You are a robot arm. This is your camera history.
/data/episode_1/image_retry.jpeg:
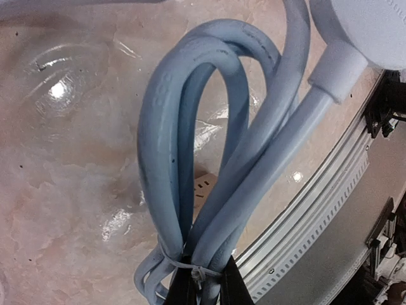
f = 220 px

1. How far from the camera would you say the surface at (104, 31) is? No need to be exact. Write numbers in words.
Fourteen centimetres.
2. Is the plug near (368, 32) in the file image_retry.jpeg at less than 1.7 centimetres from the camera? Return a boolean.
False
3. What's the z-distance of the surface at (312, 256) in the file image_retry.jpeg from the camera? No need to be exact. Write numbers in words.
Thirty-six centimetres.
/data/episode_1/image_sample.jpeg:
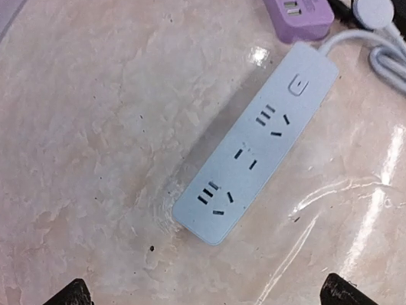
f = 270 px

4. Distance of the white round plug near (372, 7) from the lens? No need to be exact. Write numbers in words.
Nineteen centimetres.
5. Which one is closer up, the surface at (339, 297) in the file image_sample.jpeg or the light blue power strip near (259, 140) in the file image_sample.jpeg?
The surface at (339, 297) in the file image_sample.jpeg.
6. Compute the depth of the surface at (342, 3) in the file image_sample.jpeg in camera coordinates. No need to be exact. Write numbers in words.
Twenty-one centimetres.
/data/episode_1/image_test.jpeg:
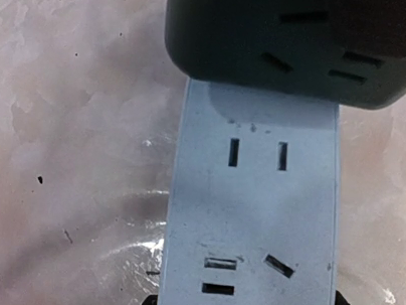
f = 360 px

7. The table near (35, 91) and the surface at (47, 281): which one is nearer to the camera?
The surface at (47, 281).
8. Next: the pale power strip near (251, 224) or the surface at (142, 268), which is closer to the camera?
The pale power strip near (251, 224).
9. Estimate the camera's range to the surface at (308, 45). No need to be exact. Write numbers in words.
Six centimetres.
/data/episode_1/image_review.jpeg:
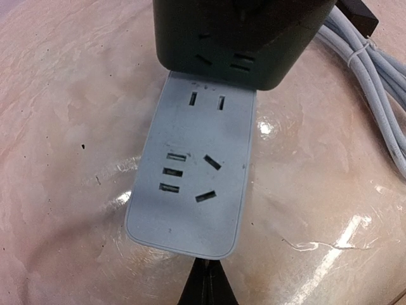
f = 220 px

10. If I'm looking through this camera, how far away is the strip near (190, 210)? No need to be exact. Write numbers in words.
Eight centimetres.
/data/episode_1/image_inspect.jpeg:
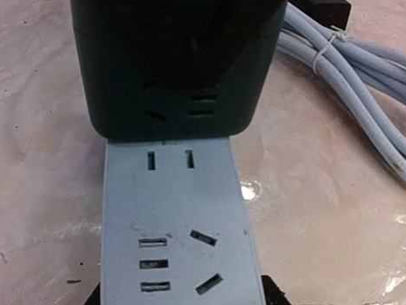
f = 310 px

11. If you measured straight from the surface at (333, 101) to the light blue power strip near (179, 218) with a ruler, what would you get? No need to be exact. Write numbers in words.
Twelve centimetres.
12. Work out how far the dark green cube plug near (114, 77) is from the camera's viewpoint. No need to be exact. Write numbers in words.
Eight centimetres.
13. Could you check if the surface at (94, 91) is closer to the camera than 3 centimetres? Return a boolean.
False
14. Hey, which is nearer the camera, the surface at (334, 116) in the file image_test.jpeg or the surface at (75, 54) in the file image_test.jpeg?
The surface at (334, 116) in the file image_test.jpeg.
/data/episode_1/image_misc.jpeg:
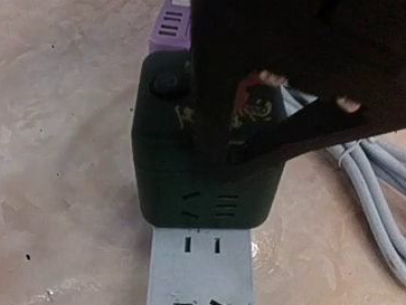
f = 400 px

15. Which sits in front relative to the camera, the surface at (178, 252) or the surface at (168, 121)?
The surface at (168, 121).
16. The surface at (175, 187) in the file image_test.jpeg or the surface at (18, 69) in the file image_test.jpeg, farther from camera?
The surface at (18, 69) in the file image_test.jpeg.
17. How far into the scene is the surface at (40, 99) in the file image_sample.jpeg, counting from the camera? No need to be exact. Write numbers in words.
Twenty-five centimetres.
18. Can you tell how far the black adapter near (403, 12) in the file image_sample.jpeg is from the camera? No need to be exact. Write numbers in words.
Twenty centimetres.
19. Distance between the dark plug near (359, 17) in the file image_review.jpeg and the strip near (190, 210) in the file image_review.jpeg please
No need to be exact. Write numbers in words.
Twenty centimetres.
